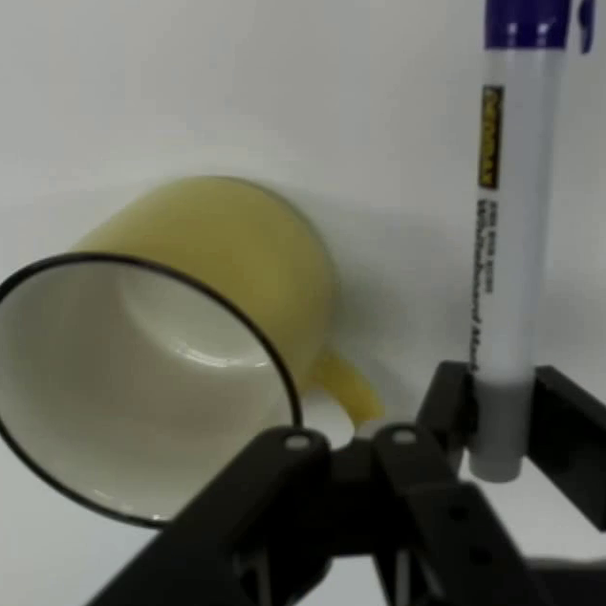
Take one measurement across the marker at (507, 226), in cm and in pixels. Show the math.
Real size ≈ 1.4 cm
Edges: (476, 224), (545, 230)
Apparent size = sqrt((545 - 476)^2 + (230 - 224)^2) = 69 px
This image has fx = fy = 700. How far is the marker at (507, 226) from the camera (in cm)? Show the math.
Depth = focal length * real size / apparent size = 700 * 1.4 / 69 = 14.2 cm
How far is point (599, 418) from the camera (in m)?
0.133
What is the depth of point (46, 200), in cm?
26.5
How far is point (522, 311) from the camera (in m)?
0.148
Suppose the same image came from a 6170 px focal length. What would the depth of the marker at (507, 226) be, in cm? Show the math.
Depth = focal length * real size / apparent size = 6170 * 1.4 / 69 = 125.2 cm
